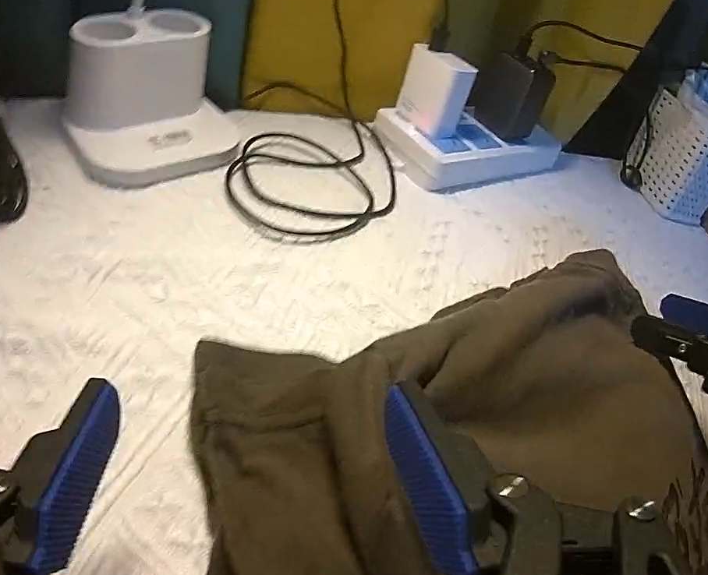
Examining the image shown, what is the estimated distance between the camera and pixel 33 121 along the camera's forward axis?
252mm

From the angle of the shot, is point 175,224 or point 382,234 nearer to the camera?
point 175,224

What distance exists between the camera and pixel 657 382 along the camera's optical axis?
0.713 ft

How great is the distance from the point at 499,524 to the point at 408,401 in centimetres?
3.8

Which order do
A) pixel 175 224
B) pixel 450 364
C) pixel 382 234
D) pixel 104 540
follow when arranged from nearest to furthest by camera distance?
pixel 104 540, pixel 450 364, pixel 175 224, pixel 382 234

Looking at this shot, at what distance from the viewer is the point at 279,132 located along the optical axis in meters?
0.308

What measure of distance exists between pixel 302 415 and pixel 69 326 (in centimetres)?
10.3

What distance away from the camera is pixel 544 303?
0.732 feet

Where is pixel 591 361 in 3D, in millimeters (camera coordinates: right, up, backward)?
(121, -37, -219)

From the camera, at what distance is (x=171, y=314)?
19.5 centimetres

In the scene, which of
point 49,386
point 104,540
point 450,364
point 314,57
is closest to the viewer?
point 104,540

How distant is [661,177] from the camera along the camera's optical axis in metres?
0.437

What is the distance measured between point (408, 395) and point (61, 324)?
0.146 metres

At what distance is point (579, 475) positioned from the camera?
17.9 cm

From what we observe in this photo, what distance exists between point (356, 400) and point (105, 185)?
0.182 metres

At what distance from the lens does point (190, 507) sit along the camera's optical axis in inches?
5.70

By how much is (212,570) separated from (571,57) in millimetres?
455

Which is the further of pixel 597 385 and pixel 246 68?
pixel 246 68

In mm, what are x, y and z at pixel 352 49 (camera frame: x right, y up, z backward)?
(5, 170, -317)

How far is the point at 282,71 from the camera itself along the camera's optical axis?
329 mm

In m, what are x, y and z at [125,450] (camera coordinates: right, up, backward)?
(-0.078, -0.059, -0.149)

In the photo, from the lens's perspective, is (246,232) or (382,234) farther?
(382,234)

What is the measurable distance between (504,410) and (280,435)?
0.096m
